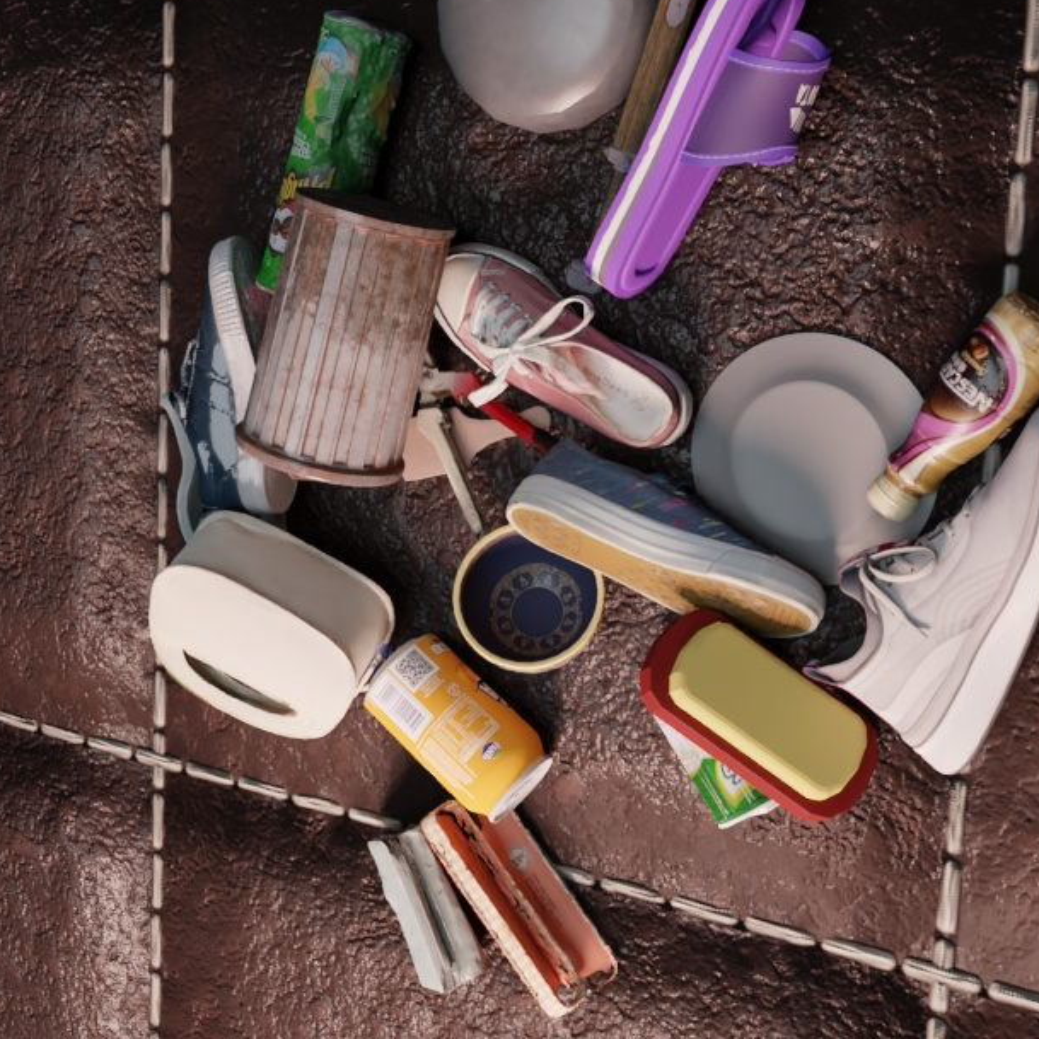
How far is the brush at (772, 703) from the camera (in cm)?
107.6
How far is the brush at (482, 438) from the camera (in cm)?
122.5
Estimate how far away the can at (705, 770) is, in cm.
112.3
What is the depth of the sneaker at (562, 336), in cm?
114.3
